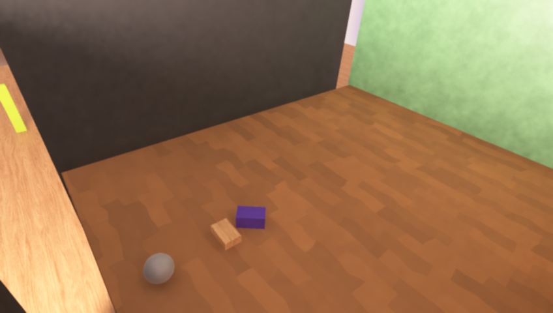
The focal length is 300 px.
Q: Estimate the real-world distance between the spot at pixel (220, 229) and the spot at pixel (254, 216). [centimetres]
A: 7.5
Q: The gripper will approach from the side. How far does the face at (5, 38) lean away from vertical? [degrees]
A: 0
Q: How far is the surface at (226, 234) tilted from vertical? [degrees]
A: 90
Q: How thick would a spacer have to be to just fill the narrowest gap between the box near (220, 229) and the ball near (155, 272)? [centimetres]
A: 9.7
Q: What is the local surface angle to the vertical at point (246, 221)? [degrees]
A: 2
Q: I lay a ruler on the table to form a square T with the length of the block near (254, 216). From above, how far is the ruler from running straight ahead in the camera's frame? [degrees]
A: 0
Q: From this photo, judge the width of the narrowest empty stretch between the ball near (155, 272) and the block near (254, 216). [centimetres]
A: 14.7
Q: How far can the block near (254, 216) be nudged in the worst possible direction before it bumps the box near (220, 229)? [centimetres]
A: 1.1
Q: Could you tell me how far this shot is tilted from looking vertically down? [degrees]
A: 55
